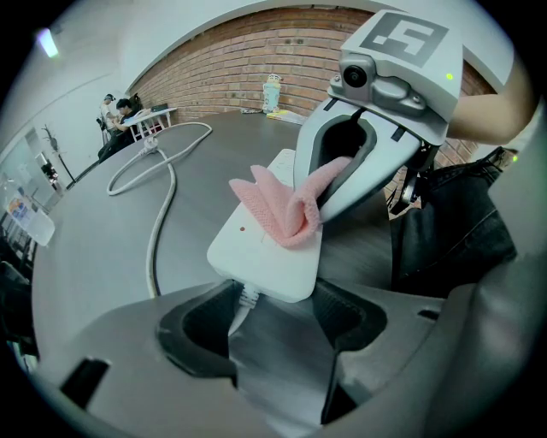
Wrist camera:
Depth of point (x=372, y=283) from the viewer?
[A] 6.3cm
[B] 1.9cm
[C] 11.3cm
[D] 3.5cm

C

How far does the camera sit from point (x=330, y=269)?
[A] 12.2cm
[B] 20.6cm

A

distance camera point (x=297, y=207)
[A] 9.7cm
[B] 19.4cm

A

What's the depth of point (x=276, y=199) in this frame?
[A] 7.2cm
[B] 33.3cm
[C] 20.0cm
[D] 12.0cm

D

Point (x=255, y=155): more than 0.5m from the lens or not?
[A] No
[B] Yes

A

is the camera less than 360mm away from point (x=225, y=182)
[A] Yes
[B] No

A

